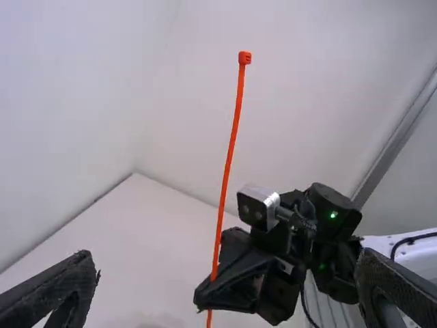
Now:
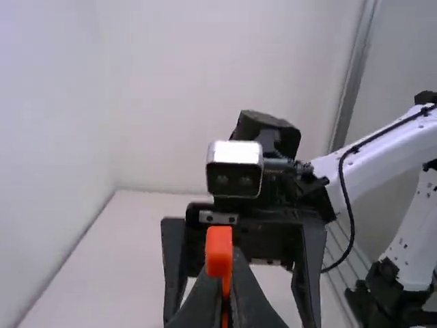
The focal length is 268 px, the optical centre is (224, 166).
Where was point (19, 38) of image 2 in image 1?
[114, 12]
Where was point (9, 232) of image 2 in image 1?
[38, 176]
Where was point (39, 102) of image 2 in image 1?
[107, 70]
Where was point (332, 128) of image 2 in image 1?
[356, 187]
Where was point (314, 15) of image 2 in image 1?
[376, 77]
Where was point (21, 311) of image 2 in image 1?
[18, 252]
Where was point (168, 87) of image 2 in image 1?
[218, 96]
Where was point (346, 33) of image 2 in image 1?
[400, 103]
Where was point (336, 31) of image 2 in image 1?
[392, 98]
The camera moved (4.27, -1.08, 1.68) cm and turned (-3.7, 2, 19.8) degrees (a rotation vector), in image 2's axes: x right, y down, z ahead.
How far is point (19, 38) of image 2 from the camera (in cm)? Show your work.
Match in image 1: (114, 12)
Lens distortion: small
Without the rotation = (114, 12) rotated by (3.7, -2, -19.8) degrees = (47, 37)
Shift in x = 47 - 19 = 28 px
Pixels from centre = 47 - 224 = -177 px
Depth = (focal length · move right - pixels from centre · move ahead) / shift = (268 · 4.27 - (-177) · 1.68) / 28 = (1144.36 - (-297.36)) / 28 = 1441.72 / 28 = 51.5 cm
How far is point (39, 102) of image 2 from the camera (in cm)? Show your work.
Match in image 1: (107, 70)
Lens distortion: small
Without the rotation = (107, 70) rotated by (3.7, -2, -19.8) degrees = (63, 98)
Shift in x = 63 - 39 = 24 px
Pixels from centre = 63 - 224 = -161 px
Depth = (focal length · move right - pixels from centre · move ahead) / shift = (268 · 4.27 - (-161) · 1.68) / 24 = (1144.36 - (-270.48)) / 24 = 1414.84 / 24 = 59.0 cm
